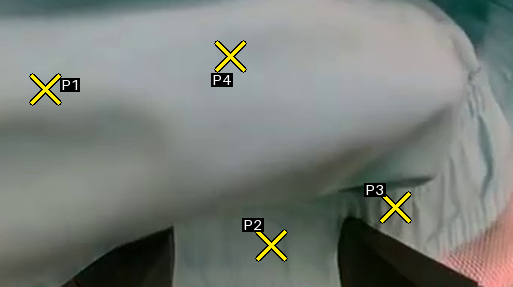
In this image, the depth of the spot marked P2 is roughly 0.112 metres.
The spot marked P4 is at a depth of 0.085 metres.
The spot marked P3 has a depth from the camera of 0.110 metres.
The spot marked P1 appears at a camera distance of 0.078 metres.
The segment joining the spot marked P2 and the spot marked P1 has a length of 0.060 metres.
